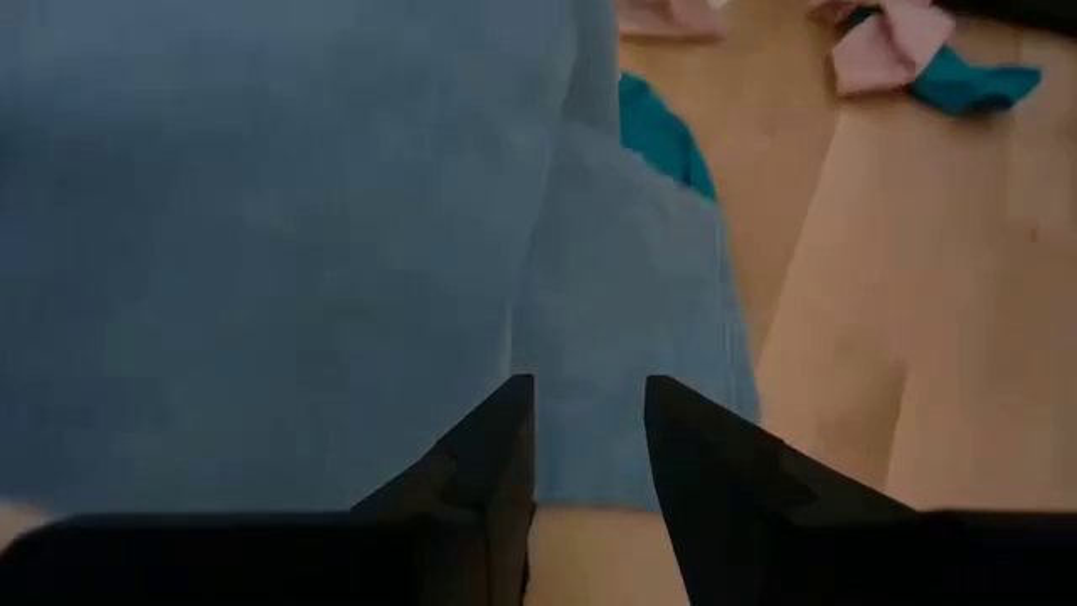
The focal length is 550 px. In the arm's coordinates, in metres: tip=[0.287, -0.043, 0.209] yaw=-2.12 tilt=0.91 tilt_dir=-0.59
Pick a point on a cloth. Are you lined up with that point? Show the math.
Cloth: pixel (657, 135)
Going straight down, the gripper lands at: (543, 556)
Offset right in the image ≈ 0.090 m
Offset up in the image ≈ 0.306 m
Image right, in the arm's axes = (cos(yaw), sin(yaw)) = (cos(-2.12), sin(-2.12)) = (-0.522, -0.853)
Image up, in the arm's axes = (-sin(yaw), cos(yaw)) = (0.853, -0.522)
Move = offset right × image right + offset up × image up = 0.090 × (-0.522, -0.853) + 0.306 × (0.853, -0.522) = (0.214, -0.237) m
Goal = tip + move = (0.287, -0.043) + (0.214, -0.237) = (0.501, -0.280) m
Distance to move = √(0.214² + (-0.237)²) = 0.319 m
Lined up (within 0.02 m)? 0.319 ≥ 0.02, so no
